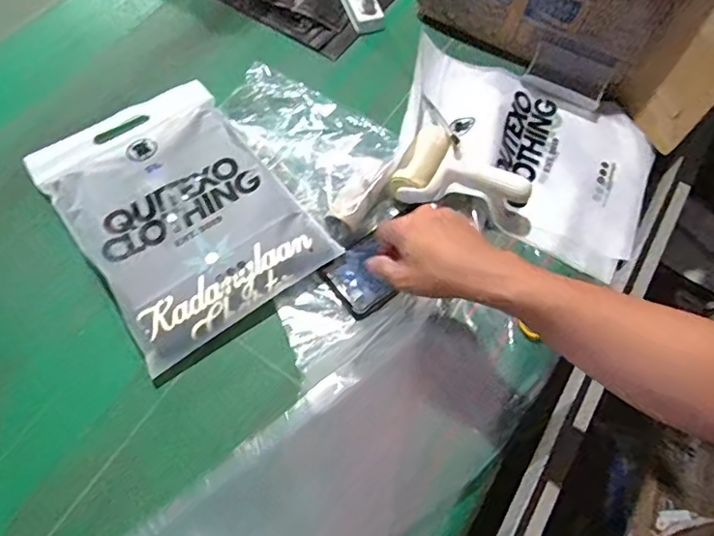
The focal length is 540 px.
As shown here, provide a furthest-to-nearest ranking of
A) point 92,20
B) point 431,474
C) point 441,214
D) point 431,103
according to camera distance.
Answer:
point 92,20 > point 431,103 > point 431,474 > point 441,214

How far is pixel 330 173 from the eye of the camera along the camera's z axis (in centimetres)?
65.7

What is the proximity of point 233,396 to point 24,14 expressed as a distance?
73.6 centimetres

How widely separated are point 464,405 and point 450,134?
332 mm

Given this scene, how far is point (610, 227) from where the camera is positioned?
0.677 m

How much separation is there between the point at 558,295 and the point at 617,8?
18.33 inches

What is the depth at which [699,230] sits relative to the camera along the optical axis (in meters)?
1.694

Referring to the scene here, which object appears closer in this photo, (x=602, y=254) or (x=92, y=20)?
(x=602, y=254)

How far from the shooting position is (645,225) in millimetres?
682

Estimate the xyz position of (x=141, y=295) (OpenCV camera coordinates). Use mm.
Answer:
(-233, 30, 586)

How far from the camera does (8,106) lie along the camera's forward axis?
2.482 ft

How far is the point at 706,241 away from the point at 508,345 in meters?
1.459

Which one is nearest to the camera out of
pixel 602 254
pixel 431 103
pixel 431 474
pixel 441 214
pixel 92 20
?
pixel 441 214

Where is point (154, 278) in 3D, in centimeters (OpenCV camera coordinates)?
(-22.3, 1.1, 59.6)

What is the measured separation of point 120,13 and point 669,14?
0.787 m

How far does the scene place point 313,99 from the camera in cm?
74.8

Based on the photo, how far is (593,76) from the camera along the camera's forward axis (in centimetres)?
77.3

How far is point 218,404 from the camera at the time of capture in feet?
1.899

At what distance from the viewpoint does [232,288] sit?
592 millimetres

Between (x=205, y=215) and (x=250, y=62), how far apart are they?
0.281 metres

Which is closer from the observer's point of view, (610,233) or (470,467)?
(470,467)

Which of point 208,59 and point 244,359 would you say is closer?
point 244,359

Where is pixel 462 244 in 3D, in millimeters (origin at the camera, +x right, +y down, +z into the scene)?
(93, -21, 475)
